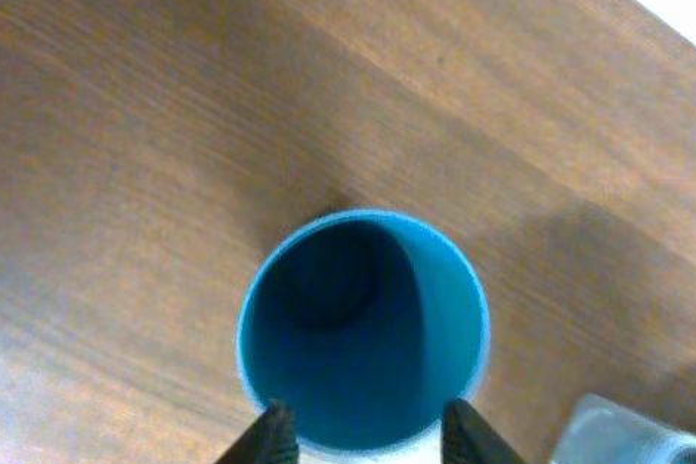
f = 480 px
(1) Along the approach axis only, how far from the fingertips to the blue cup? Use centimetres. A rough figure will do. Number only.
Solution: 20
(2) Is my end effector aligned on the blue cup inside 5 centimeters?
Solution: No.
